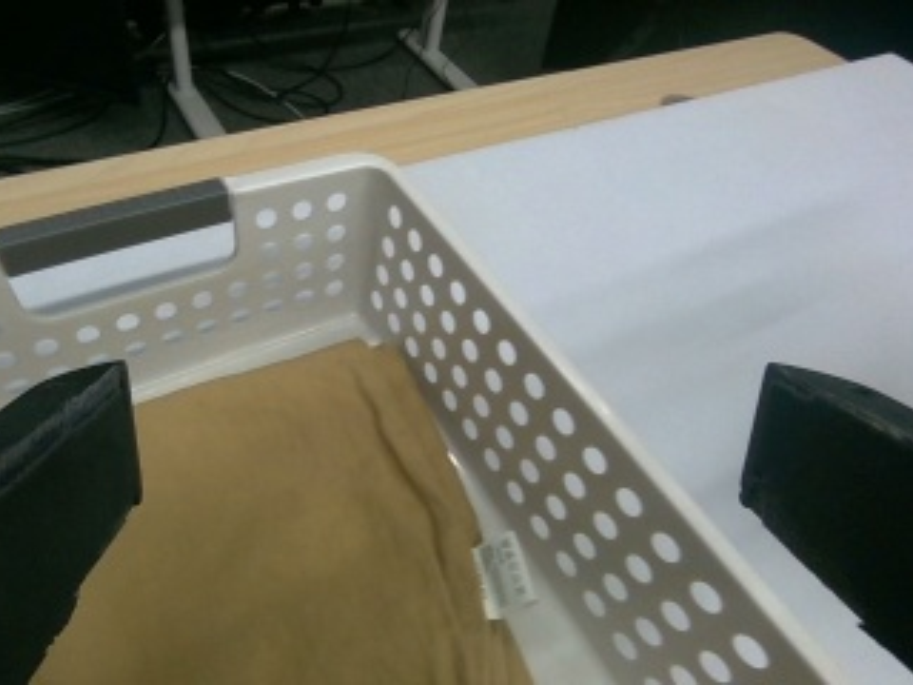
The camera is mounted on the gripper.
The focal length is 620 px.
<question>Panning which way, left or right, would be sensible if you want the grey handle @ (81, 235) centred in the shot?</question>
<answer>left</answer>
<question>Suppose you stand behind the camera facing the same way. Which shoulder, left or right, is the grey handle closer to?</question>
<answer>left</answer>
